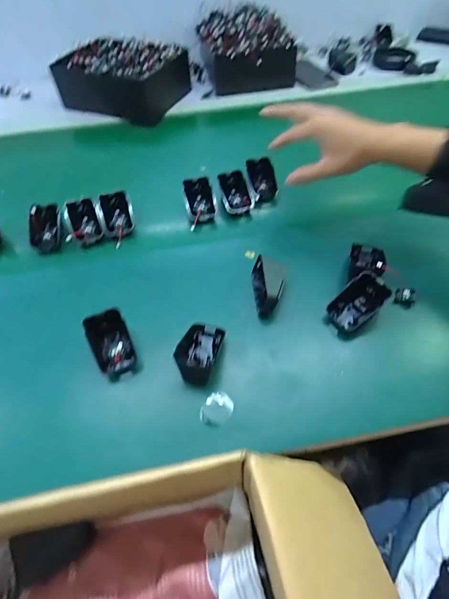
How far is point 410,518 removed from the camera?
405 mm

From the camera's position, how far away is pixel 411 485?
1.580ft

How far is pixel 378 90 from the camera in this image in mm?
824

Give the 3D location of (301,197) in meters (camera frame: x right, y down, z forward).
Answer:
(0.110, -0.145, 0.512)

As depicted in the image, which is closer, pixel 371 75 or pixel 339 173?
pixel 339 173

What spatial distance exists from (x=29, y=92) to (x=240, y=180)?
2.074 ft

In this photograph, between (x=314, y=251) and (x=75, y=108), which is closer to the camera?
(x=314, y=251)

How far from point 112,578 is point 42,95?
946 millimetres

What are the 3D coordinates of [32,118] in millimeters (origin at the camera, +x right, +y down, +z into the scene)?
(-439, -415, 822)

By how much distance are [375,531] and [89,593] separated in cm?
30.2

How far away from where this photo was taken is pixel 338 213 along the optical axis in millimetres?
500

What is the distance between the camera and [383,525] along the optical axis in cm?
40.5

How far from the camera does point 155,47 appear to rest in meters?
0.770

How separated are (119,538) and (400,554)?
0.297 meters

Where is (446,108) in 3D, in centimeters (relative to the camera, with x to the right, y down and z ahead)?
(54.5, -47.0, 88.1)

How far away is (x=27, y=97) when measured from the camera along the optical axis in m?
0.846

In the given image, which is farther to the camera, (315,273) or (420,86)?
(420,86)

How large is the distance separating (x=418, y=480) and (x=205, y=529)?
0.311 metres

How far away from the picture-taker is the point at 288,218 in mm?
532

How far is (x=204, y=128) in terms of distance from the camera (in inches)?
30.26

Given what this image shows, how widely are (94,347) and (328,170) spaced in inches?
14.24

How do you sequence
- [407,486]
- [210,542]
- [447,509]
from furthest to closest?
1. [407,486]
2. [447,509]
3. [210,542]

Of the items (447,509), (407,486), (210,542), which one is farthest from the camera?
(407,486)
